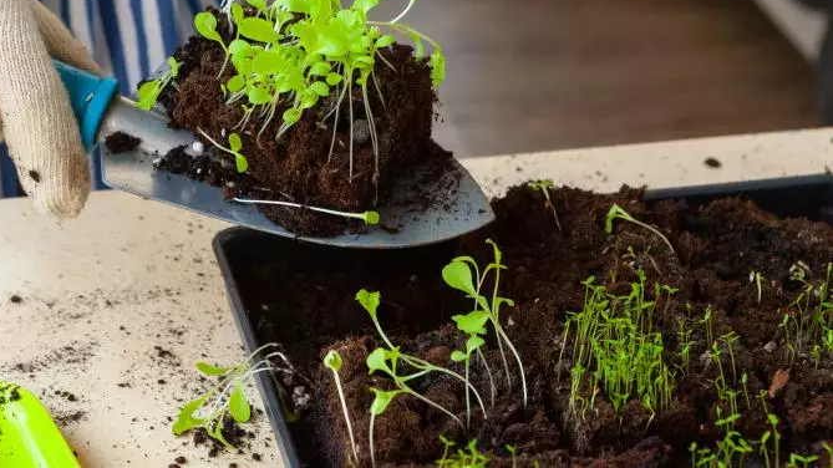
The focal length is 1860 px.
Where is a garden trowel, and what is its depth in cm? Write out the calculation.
Position in the image: (156, 137)
Endpoints: (81, 130), (492, 219)
Apparent span = sqrt((492 - 81)**2 + (219 - 130)**2) = 421 px
Actual span ~ 16.0 cm
Distance from the camera = focal length * actual span / apparent span = 1860 * 16.0 / 421 = 70.7 cm
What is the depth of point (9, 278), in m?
0.749
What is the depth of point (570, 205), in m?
0.736
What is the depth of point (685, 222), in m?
0.743
